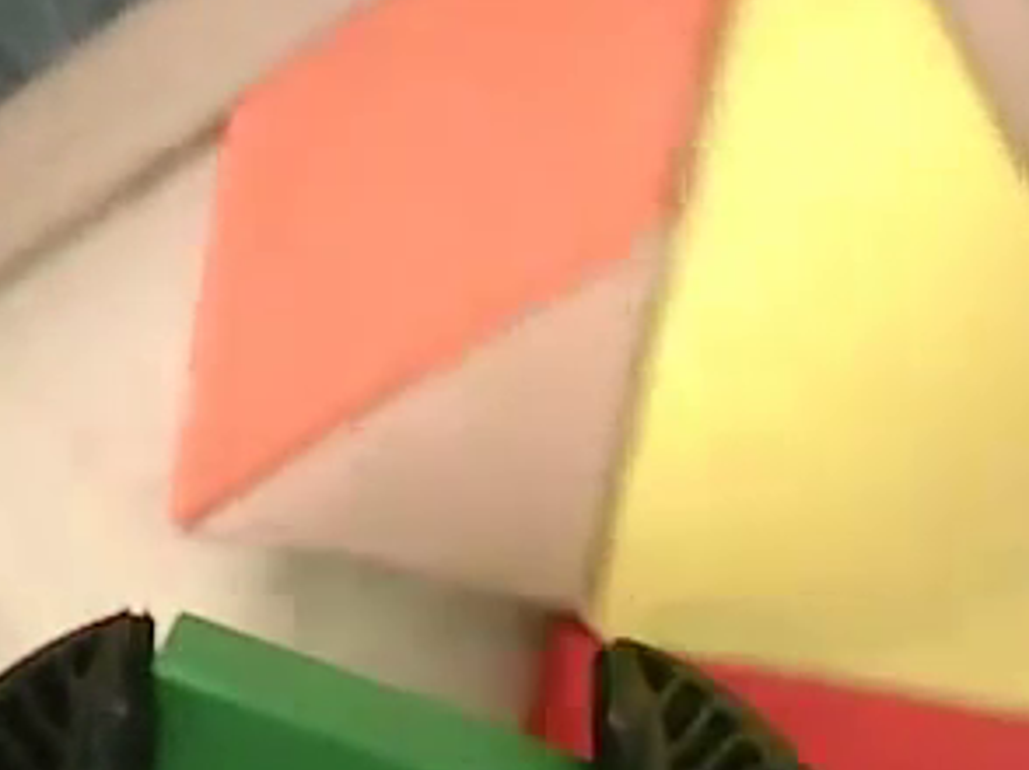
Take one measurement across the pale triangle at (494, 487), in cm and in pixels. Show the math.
Real size ≈ 2.4 cm
Endpoints: (426, 378), (566, 604)
Size in pixels = sqrt((566 - 426)^2 + (604 - 378)^2) = 266 px
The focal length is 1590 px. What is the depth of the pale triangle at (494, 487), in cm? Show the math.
Distance from the camera = focal length * real size / size in pixels = 1590 * 2.4 / 266 = 14.3 cm
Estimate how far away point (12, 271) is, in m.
0.132
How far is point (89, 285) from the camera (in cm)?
13.5
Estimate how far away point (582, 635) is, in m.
0.139
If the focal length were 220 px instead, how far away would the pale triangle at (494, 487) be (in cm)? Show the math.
Distance from the camera = focal length * real size / size in pixels = 220 * 2.4 / 266 = 2.0 cm
